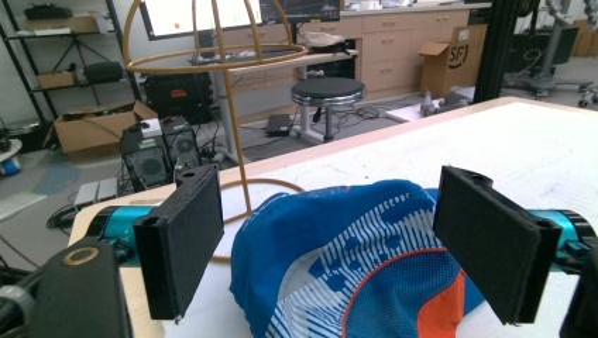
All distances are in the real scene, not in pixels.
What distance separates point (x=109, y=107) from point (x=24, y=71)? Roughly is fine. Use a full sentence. The estimated distance from point (x=24, y=71) to point (x=109, y=107) is 0.7 m.
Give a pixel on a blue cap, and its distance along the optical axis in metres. (x=353, y=259), 0.2 m
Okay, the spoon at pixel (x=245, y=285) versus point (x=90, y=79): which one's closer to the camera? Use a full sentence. This photo doesn't show any spoon.
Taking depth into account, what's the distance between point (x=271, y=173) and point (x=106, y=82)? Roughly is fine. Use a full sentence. Going straight from point (x=271, y=173) to point (x=106, y=82) covers 2.6 m.
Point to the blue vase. I'd need a view that shows the blue vase, and this one doesn't.
